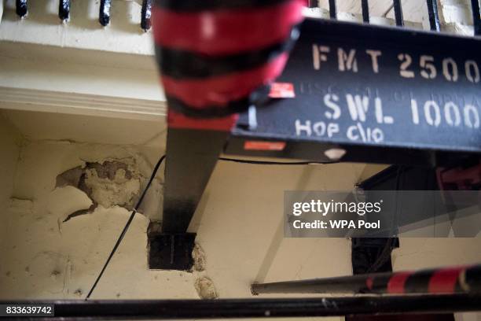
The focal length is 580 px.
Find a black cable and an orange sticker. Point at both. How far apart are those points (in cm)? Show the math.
Black cable: pixel (148, 186), depth: about 246.1 cm
Orange sticker: pixel (264, 145), depth: about 138.9 cm
Difference in the image plane: about 47.1 cm
Depth difference = 246.1 - 138.9 = 107.2 cm
Distance = sqrt(difference in the image plane^2 + depth difference^2) = sqrt(47.1^2 + 107.2^2) = 117.1 cm
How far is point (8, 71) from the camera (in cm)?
206.7
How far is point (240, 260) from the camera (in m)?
2.668
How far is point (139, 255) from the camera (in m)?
2.575
